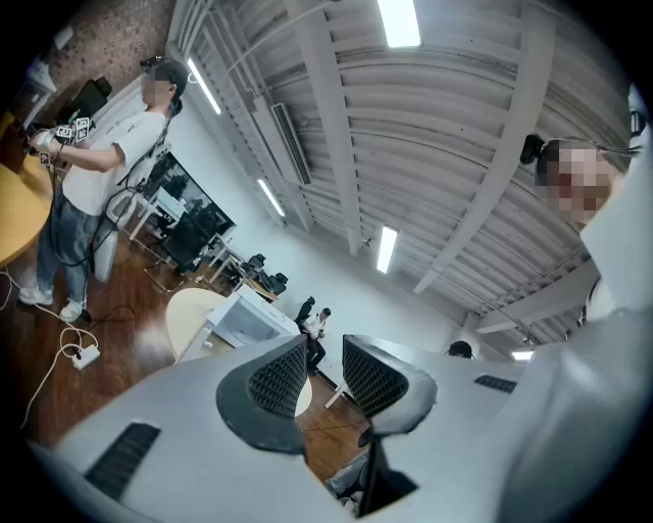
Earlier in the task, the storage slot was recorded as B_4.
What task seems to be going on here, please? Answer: Unclear; possibly testing handheld, marker-covered devices
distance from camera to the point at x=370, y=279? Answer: about 3.57 metres
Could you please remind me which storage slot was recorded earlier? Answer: The storage slot recorded earlier was B_4.
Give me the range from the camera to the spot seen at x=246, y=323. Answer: about 0.86 metres
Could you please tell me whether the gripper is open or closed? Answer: Can't tell; no jaws clearly visible
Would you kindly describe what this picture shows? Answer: A fisheye view of a white-walled room with a ribbed ceiling, bright lights, desks, mesh-backed chairs and several people, one of whom stands at the left in a white T-shirt and jeans.
